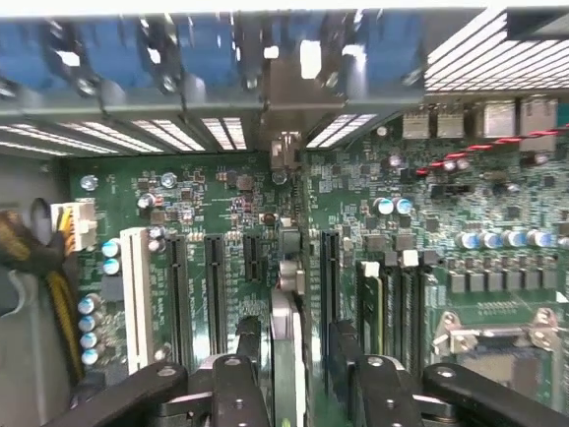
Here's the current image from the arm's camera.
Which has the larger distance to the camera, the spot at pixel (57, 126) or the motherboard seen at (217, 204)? Farther: the motherboard seen at (217, 204)
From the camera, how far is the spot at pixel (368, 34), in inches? That's 3.4 inches.
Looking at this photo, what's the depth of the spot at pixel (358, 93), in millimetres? Around 101 millimetres.
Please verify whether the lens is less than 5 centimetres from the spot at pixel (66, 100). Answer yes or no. No
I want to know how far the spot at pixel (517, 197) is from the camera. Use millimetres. The depth is 217 millimetres.
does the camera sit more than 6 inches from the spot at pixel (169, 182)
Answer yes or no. Yes
